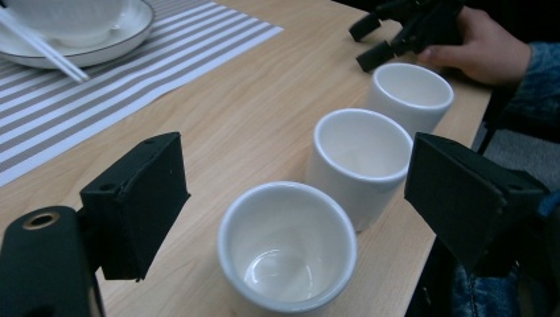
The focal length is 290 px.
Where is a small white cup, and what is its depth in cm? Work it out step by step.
Pixel: (411, 95)
Edge pixels: (374, 74), (441, 116)
Size in pixels = √((441 − 374)² + (116 − 74)²) = 79 px
Physical size ≈ 6.1 cm
Distance = focal length × physical size / size in pixels = 290 × 6.1 / 79 = 22.4 cm
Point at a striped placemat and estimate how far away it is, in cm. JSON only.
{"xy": [54, 111], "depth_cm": 27.7}
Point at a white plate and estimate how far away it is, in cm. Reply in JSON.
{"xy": [95, 54], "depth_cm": 30.0}
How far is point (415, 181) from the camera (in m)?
0.096
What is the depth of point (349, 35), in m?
0.432
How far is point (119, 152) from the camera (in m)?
0.248
